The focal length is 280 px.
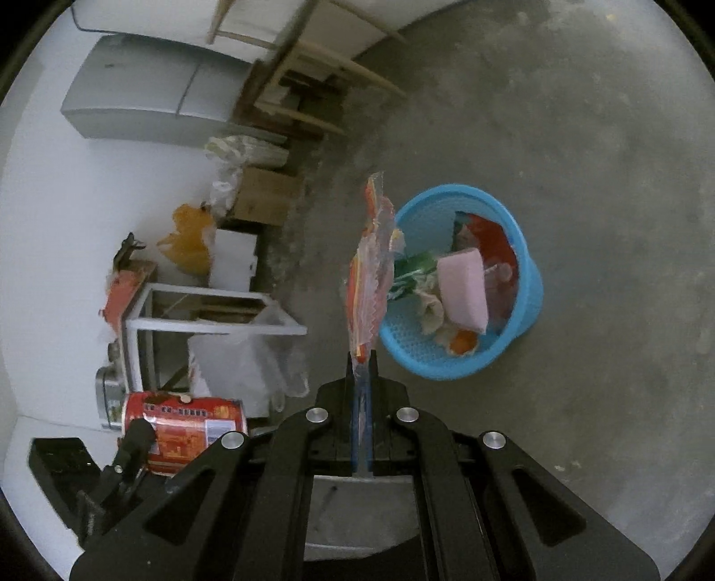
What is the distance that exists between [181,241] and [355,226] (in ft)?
3.99

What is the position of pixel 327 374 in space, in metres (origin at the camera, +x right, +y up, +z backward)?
(-0.121, -0.263, -0.874)

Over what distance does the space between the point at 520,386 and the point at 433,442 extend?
438mm

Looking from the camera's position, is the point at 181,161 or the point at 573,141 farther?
the point at 181,161

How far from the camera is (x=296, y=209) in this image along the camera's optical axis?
1.20 meters

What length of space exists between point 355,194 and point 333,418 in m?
0.83

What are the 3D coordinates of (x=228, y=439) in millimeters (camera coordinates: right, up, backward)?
(-41, -43, -67)

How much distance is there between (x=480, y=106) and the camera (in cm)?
48.4

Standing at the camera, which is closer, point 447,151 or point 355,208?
point 447,151

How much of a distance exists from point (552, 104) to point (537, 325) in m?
0.43

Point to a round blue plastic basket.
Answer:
[530,291]

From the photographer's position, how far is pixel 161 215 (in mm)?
1507

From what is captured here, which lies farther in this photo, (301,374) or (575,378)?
(301,374)

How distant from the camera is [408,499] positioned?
55.2cm

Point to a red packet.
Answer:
(492, 237)

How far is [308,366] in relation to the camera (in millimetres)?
986

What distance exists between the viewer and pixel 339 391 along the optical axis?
0.318ft

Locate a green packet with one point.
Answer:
(414, 268)

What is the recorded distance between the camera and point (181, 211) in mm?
1411

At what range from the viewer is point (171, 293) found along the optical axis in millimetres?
1451

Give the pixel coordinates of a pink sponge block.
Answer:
[463,288]
